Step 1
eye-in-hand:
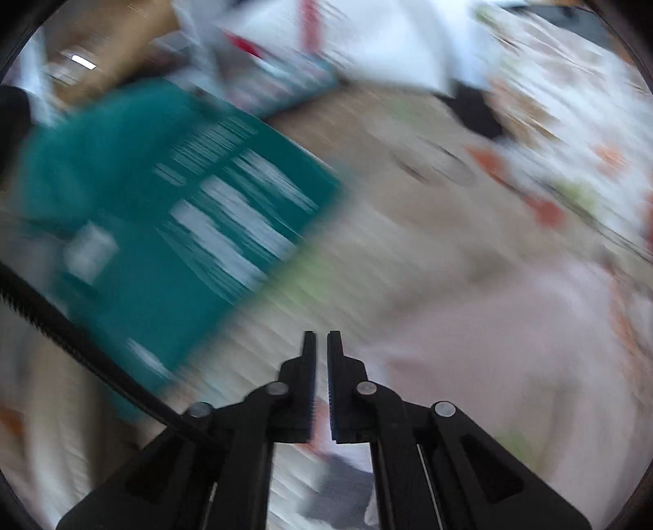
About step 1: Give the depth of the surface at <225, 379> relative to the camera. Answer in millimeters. 203
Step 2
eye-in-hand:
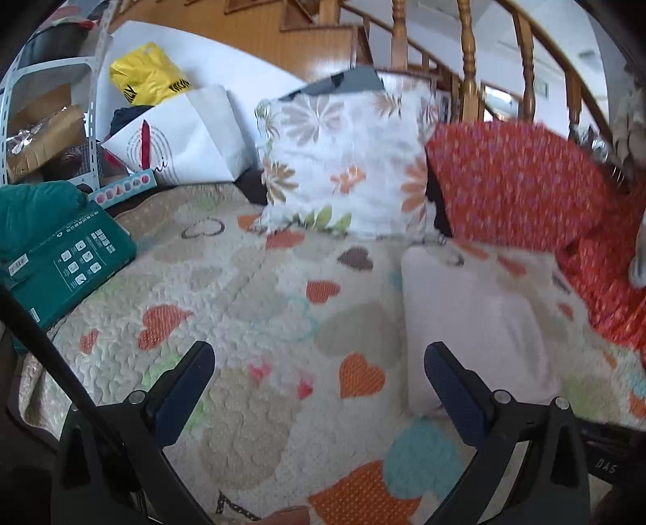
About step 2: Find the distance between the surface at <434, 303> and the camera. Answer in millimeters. 293
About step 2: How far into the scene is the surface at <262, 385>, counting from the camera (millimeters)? 237
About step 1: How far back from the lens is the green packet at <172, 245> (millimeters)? 220
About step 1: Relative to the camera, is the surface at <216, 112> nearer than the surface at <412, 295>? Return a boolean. False
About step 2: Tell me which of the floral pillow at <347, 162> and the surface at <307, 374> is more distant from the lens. floral pillow at <347, 162>
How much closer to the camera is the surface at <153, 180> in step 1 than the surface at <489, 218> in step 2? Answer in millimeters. 332
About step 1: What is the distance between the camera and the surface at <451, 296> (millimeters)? 228
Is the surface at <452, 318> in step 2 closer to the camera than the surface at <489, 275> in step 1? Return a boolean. False
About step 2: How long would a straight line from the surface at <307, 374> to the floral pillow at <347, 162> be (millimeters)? 459
